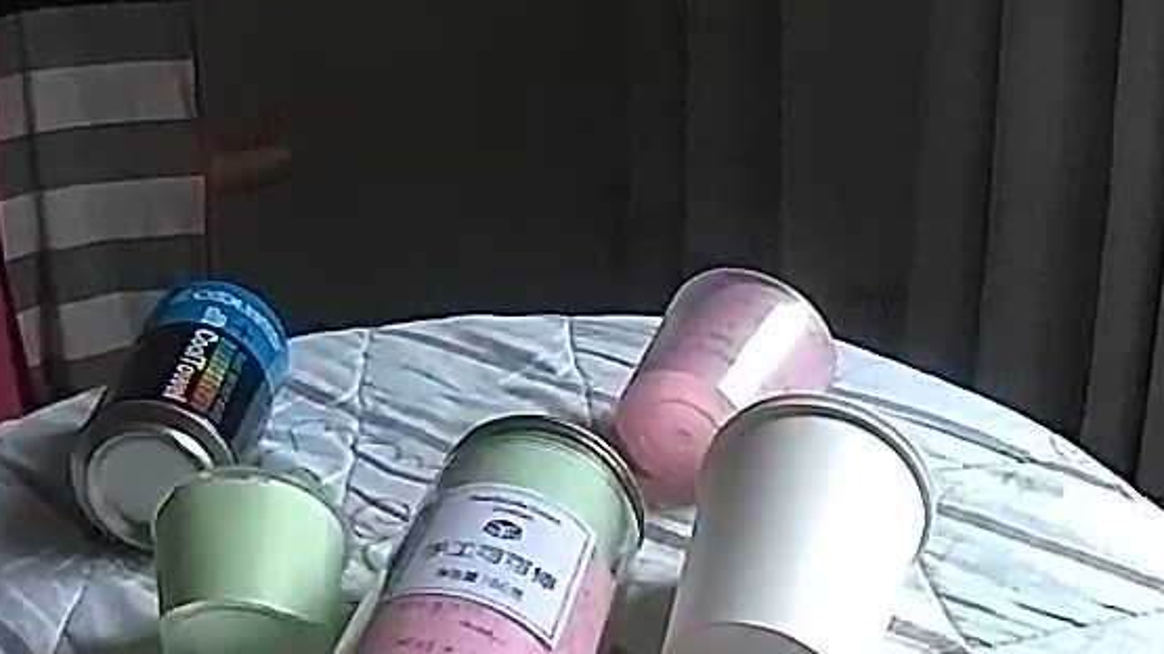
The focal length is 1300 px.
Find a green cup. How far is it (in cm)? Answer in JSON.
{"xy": [242, 585], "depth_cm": 33.8}
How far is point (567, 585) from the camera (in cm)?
32.7
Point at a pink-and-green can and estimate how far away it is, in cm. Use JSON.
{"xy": [472, 646], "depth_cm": 28.8}
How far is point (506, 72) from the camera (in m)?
1.529
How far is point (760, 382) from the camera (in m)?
0.454
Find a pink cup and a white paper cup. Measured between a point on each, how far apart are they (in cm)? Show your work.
Pink cup: pixel (724, 363), depth ≈ 45.2 cm
White paper cup: pixel (798, 573), depth ≈ 33.4 cm
Gap in the image plane ≈ 6.6 cm
Depth gap = 45.2 - 33.4 = 11.8 cm
Total distance = √(gap in the image plane² + depth gap²) = √(6.6² + 11.8²) = 13.5 cm
